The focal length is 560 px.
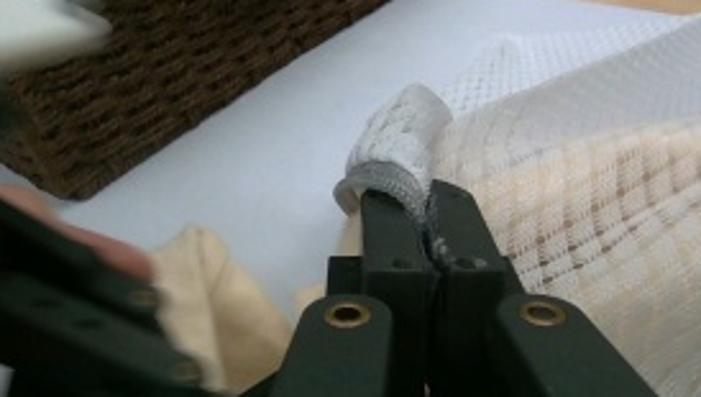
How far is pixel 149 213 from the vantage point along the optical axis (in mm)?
295

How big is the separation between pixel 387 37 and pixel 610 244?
0.283 m

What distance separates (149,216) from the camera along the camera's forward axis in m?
0.294

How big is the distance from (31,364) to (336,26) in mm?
340

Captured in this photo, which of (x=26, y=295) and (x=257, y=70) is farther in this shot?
(x=257, y=70)

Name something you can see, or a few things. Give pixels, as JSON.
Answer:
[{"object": "mesh bag", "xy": [402, 152]}]

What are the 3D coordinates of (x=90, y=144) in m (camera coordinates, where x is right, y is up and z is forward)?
(-0.138, 0.028, 0.304)

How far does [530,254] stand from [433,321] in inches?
3.27

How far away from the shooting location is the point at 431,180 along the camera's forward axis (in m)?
0.119

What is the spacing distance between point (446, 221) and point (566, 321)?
0.030 metres

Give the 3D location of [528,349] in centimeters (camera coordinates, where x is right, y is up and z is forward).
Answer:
(2.1, -1.8, 6.3)

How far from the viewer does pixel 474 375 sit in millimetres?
80

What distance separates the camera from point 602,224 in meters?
0.158

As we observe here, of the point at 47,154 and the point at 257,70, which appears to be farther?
the point at 257,70

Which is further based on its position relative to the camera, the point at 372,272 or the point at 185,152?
the point at 185,152

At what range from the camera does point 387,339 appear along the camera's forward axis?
0.068 metres

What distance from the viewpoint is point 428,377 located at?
8.4cm

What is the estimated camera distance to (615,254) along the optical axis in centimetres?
15.3
